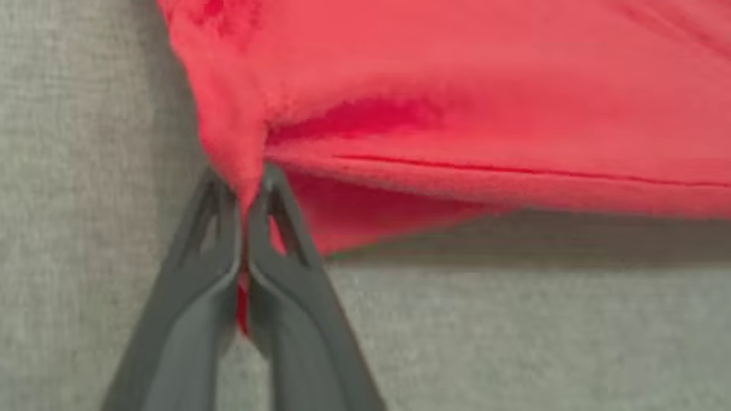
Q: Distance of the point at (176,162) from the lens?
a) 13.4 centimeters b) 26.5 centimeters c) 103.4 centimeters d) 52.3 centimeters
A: a
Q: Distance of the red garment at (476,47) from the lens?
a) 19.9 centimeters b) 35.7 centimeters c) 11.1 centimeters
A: a
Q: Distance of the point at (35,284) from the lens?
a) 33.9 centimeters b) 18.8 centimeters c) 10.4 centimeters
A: c
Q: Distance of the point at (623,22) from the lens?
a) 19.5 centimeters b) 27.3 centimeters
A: b
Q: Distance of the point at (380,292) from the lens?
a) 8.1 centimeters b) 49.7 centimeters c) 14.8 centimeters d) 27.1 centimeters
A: c
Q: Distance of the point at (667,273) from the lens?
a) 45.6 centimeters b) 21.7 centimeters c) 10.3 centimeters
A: b
